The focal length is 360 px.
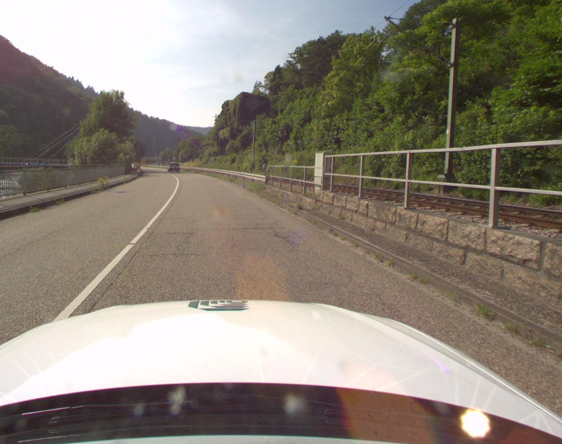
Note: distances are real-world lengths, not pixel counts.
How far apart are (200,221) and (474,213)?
690 cm

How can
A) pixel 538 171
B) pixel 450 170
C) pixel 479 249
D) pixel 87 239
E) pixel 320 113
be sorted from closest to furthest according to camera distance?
pixel 479 249 < pixel 87 239 < pixel 538 171 < pixel 450 170 < pixel 320 113

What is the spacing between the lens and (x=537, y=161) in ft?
44.4

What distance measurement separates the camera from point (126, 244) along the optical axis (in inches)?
266

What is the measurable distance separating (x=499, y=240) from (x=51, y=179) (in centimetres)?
1738

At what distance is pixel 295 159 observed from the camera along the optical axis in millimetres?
36618

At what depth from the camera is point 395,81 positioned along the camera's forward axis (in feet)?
83.0

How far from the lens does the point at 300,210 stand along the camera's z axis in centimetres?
1133

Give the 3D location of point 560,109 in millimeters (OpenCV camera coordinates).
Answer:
(8923, -3761, 13388)

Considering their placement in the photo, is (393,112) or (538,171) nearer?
(538,171)

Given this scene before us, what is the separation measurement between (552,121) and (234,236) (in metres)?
11.9

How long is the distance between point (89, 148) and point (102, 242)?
139 feet

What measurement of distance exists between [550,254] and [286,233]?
468cm

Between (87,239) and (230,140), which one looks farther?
(230,140)

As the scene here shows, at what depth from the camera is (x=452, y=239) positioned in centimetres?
581

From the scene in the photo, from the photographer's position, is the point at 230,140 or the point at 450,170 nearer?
the point at 450,170

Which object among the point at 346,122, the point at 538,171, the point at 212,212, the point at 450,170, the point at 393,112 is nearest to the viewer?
the point at 212,212

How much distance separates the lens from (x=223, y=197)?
16739 millimetres

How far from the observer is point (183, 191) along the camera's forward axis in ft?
66.6

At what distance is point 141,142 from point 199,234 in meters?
59.4

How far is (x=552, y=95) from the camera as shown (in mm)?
15844

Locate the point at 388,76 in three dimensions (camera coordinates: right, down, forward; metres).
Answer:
(7.48, -10.32, 26.63)

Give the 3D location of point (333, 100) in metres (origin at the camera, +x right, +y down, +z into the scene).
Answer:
(5.13, -12.20, 37.05)
